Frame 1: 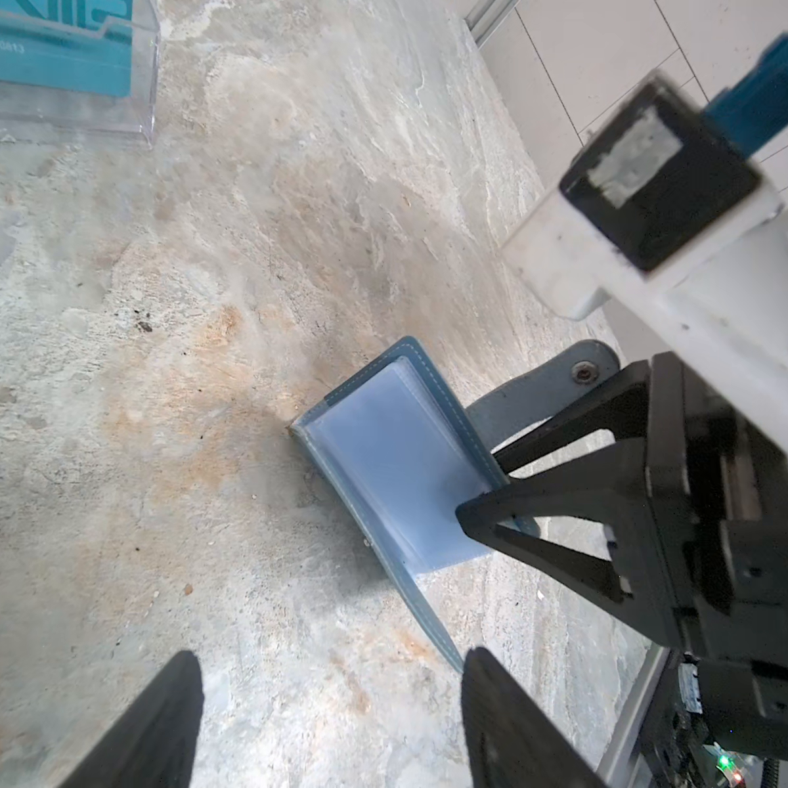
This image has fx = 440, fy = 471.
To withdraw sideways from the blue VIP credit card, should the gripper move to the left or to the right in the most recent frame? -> right
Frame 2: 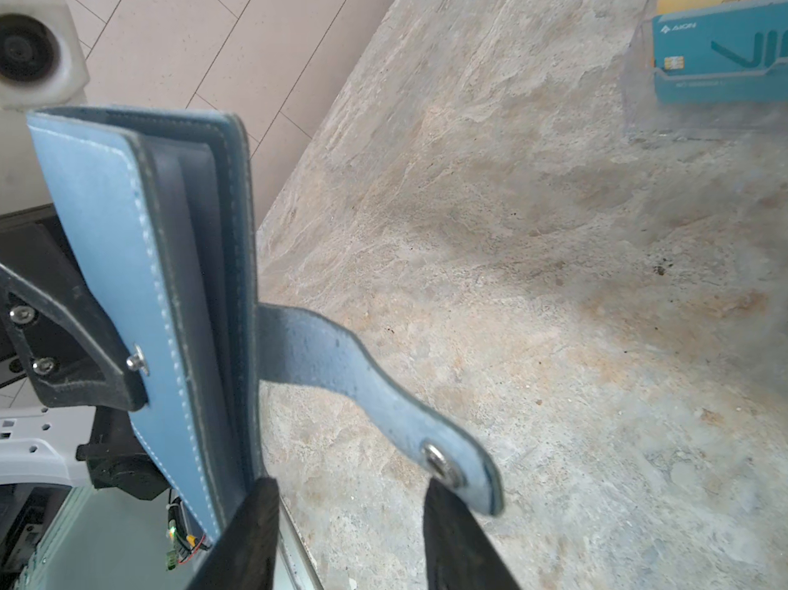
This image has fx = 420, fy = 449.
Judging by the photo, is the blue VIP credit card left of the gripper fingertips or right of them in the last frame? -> right
